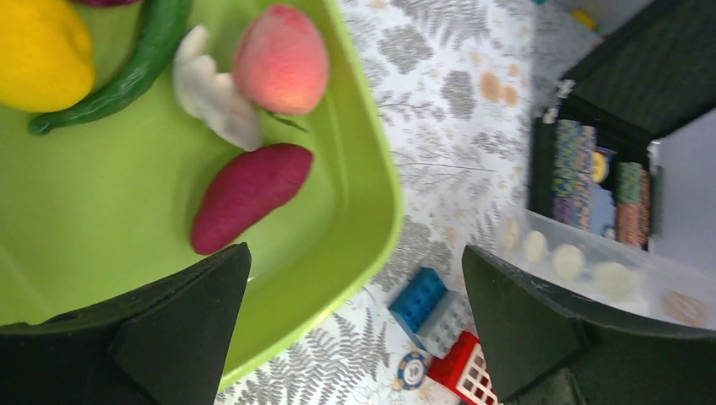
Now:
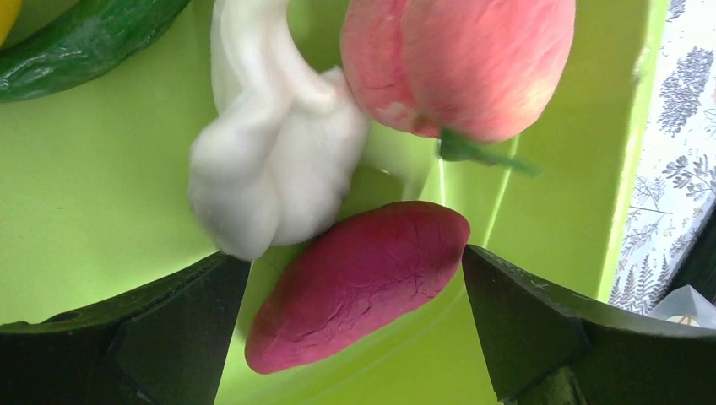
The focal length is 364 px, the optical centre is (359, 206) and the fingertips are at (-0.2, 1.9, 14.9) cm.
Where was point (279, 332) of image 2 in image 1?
[206, 220]
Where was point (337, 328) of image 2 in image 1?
[240, 209]
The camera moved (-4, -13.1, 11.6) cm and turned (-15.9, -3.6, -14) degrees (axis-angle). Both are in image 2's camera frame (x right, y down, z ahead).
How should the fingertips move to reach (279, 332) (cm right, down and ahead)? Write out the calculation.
Same point in image 1: (206, 220)
Lens distortion: small
Corrected for the turn = (206, 220) rotated by (15.9, 3.6, 14) degrees = (240, 83)
Parallax in y = 83 − 332 = -249 px
Pixels from centre = 83 − 206 = -123 px
Depth = (focal length × move down − pixels from centre × move ahead) / parallax = (364 × (-13.1) − (-123) × 11.6) / (-249) = (-4768.4 − (-1426.8)) / (-249) = -3341.6 / (-249) = 13.4 cm
Right of the camera = (x − centre x) × depth / focal length = (279 − 359) × 13.4 / 364 = -2.9 cm
Down from the camera = (y − centre y) × depth / focal length = (332 − 206) × 13.4 / 364 = 4.6 cm
From the fingertips = (right, down, depth) − fingertips = (-2.9, 4.6, 13.4) − (-0.2, 1.9, 14.9) = (-2.7, 2.7, -1.5) cm
Between the fingers? maybe
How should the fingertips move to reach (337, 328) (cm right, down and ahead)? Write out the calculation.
Same point in image 1: (240, 209)
Lens distortion: small
Corrected for the turn = (240, 209) rotated by (15.9, 3.6, 14) degrees = (275, 80)
Parallax in y = 80 − 328 = -248 px
Pixels from centre = 80 − 206 = -126 px
Depth = (focal length × move down − pixels from centre × move ahead) / parallax = (364 × (-13.1) − (-126) × 11.6) / (-248) = (-4768.4 − (-1461.6)) / (-248) = -3306.8 / (-248) = 13.3 cm
Right of the camera = (x − centre x) × depth / focal length = (337 − 359) × 13.3 / 364 = -0.8 cm
Down from the camera = (y − centre y) × depth / focal length = (328 − 206) × 13.3 / 364 = 4.5 cm
From the fingertips = (right, down, depth) − fingertips = (-0.8, 4.5, 13.3) − (-0.2, 1.9, 14.9) = (-0.6, 2.6, -1.6) cm
Between the fingers? maybe
